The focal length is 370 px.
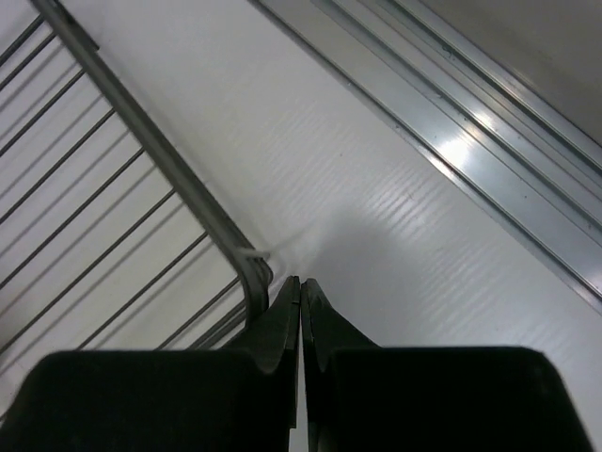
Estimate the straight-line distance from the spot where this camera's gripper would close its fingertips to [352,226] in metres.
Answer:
0.069

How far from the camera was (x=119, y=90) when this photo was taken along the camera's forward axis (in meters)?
0.224

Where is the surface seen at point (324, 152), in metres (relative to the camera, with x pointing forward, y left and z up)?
(0.211, -0.010, 0.045)

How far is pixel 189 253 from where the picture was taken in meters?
0.220

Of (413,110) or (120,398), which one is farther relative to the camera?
(413,110)

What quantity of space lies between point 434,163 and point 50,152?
0.243 metres

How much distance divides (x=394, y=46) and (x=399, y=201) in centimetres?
9.5

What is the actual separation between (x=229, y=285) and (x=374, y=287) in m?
0.083

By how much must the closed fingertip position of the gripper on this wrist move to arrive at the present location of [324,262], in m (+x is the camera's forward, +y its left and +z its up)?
(0.060, -0.012, 0.004)

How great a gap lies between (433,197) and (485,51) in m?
0.095

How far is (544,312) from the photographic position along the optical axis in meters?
0.190

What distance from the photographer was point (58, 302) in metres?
0.234

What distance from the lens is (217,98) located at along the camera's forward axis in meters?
0.224

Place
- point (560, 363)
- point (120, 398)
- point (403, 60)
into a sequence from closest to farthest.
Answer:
1. point (120, 398)
2. point (560, 363)
3. point (403, 60)

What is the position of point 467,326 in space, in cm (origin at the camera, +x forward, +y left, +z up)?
(19.6, -8.5, -5.1)

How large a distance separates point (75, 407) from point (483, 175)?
215mm

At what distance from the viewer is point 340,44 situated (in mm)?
221

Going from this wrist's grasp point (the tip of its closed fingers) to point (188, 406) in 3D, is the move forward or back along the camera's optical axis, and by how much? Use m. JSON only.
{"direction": "back", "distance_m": 0.118}

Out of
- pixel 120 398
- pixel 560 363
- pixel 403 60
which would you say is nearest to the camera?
pixel 120 398

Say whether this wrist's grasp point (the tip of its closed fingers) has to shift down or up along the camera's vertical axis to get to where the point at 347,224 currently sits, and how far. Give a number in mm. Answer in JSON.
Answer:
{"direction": "up", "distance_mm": 25}

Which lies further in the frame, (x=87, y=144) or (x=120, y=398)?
(x=87, y=144)

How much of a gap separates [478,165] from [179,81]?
7.29 inches

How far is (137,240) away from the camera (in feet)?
0.741

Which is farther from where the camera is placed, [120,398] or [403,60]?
[403,60]

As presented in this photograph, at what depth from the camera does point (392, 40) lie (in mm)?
219

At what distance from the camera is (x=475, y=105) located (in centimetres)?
20.8

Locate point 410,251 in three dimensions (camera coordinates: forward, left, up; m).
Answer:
(0.202, -0.056, -0.012)
